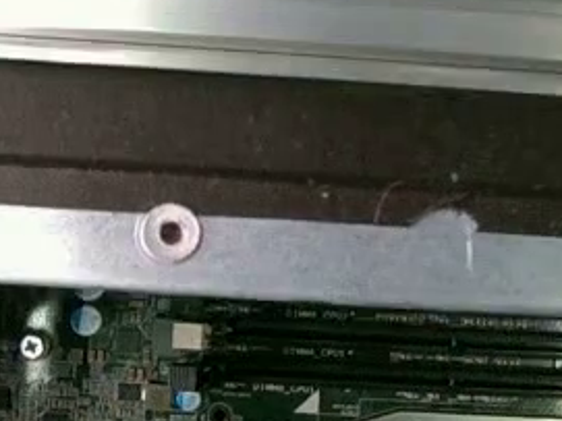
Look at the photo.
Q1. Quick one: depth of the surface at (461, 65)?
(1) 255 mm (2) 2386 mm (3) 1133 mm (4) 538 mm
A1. 1

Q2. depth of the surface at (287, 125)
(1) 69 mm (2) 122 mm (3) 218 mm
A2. 1

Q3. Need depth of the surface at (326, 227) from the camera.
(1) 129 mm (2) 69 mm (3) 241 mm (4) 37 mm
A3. 2

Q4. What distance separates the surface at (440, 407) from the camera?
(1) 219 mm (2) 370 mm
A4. 1

